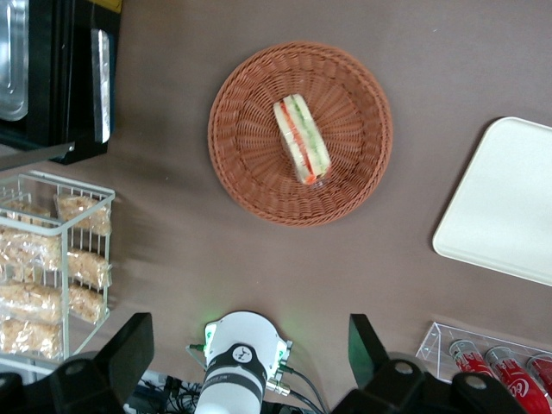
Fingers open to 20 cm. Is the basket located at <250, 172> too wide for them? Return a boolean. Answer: true
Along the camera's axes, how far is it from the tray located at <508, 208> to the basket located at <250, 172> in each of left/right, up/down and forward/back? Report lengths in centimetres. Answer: left by 46.3 cm, up by 6.5 cm, forward by 0.8 cm
